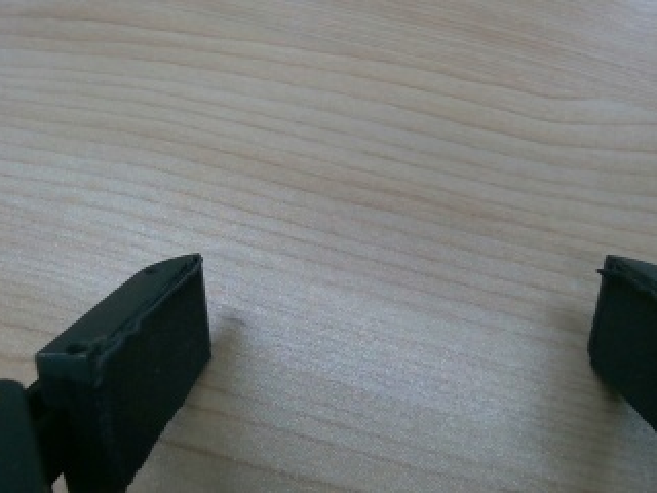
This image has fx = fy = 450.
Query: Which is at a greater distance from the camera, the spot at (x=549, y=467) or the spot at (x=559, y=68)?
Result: The spot at (x=559, y=68).
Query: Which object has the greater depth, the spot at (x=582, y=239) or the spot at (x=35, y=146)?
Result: The spot at (x=35, y=146).
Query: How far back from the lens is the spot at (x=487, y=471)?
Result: 3.5 in.
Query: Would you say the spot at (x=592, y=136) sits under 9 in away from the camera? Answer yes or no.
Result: Yes.
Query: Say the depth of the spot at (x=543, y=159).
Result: 4.8 in.
